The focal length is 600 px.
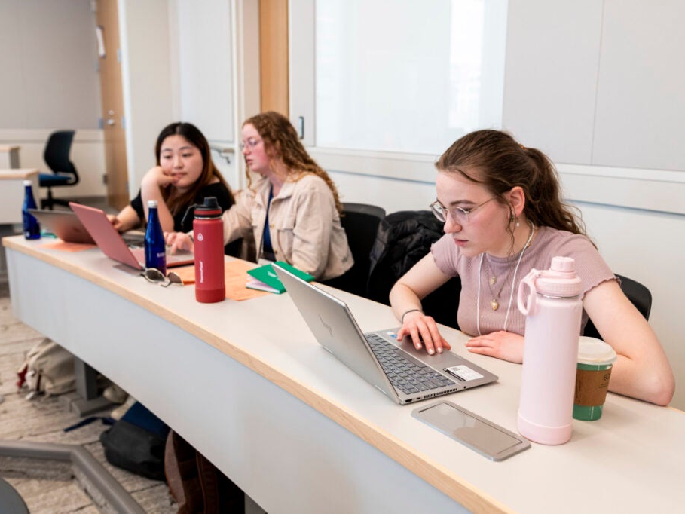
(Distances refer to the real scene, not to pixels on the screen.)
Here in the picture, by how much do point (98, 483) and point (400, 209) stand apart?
5.19ft

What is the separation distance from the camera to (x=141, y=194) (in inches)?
96.7

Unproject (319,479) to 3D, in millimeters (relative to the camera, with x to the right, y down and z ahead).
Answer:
(-39, 385, 1030)

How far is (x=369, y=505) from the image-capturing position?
92 cm

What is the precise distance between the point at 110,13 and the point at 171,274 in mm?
5432

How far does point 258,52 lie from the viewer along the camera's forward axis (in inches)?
151

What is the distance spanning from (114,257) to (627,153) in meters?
1.61

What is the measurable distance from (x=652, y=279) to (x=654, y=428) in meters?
0.95

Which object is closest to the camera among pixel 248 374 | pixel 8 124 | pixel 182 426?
pixel 248 374

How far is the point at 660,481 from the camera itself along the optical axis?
75cm

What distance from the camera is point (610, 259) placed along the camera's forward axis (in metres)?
1.81

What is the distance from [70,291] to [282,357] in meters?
1.14

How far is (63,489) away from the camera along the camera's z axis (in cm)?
193

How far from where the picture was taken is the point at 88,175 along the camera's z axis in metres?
7.33

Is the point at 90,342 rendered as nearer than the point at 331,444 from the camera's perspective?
No

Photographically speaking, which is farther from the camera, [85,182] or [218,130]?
[85,182]

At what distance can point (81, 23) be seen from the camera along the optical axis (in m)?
7.04

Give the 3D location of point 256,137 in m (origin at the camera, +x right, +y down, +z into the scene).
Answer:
(-0.32, -0.44, 2.21)

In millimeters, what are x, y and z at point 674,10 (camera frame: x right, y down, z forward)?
(875, -647, 1560)

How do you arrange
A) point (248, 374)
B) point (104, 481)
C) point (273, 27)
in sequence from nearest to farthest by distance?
point (248, 374) → point (104, 481) → point (273, 27)

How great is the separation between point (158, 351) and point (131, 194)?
12.7 feet

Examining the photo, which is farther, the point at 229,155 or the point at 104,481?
the point at 229,155

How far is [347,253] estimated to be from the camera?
7.36 ft
